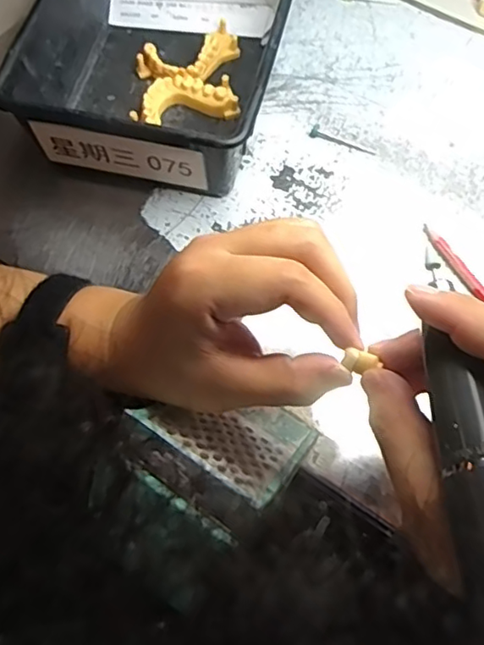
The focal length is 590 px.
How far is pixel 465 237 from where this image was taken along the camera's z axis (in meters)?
0.38

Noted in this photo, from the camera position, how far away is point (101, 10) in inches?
17.95

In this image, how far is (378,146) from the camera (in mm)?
420

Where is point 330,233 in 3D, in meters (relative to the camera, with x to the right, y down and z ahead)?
(0.058, -0.059, 0.387)

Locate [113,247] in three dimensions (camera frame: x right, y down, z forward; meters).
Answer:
(-0.083, -0.049, 0.384)

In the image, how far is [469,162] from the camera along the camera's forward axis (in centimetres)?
41.2

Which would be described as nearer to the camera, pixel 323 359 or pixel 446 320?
pixel 446 320

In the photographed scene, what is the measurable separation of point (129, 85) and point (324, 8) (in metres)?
0.17

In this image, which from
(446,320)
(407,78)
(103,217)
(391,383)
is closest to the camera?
(446,320)

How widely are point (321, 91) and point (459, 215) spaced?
0.14 m

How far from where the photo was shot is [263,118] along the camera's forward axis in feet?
1.41

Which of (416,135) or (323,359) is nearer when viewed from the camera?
(323,359)

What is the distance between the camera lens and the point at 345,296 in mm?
259

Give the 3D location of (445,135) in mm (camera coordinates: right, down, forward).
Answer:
(146, -134, 422)

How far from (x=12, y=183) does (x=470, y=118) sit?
33.0 centimetres

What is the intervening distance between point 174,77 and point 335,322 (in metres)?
0.26

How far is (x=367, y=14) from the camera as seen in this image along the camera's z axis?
0.48m

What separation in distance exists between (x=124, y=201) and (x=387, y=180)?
18.1 centimetres

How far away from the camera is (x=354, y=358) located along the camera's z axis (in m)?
0.25

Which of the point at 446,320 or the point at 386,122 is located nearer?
the point at 446,320

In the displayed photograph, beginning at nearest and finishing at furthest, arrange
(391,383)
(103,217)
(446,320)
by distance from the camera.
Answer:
(446,320)
(391,383)
(103,217)

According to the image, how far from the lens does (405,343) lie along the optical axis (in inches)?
9.76

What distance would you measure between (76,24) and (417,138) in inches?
10.21
